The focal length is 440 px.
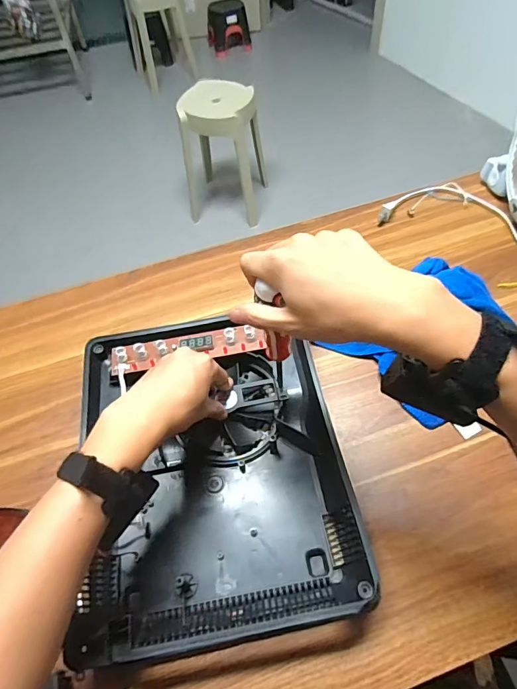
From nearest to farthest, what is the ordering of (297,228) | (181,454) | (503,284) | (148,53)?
(181,454)
(503,284)
(297,228)
(148,53)

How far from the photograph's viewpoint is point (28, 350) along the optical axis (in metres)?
0.619

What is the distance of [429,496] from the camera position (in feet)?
1.526

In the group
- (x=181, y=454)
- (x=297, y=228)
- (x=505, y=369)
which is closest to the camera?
(x=505, y=369)

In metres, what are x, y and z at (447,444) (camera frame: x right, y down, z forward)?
(0.213, 0.114, 0.494)

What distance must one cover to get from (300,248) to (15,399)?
1.473ft

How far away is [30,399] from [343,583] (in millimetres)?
438

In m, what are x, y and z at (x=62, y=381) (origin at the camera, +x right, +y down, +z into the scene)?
(-0.264, 0.050, 0.588)

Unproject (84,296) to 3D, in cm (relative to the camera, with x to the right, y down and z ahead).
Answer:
(-26.1, -7.2, 65.5)

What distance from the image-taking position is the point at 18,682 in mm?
257

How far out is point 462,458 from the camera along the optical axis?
484 millimetres

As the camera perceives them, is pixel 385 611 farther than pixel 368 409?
No

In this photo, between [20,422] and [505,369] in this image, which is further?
[20,422]

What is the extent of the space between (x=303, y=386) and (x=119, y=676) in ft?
1.082

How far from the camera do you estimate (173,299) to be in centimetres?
65.3

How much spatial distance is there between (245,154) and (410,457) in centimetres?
137.2

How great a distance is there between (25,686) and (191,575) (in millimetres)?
176

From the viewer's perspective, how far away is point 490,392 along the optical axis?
0.891ft

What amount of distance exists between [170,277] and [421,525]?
18.76 inches

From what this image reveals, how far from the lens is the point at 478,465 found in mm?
478

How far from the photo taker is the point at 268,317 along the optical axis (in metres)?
0.341

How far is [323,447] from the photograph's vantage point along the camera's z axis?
18.93 inches

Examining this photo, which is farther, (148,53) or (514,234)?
(148,53)
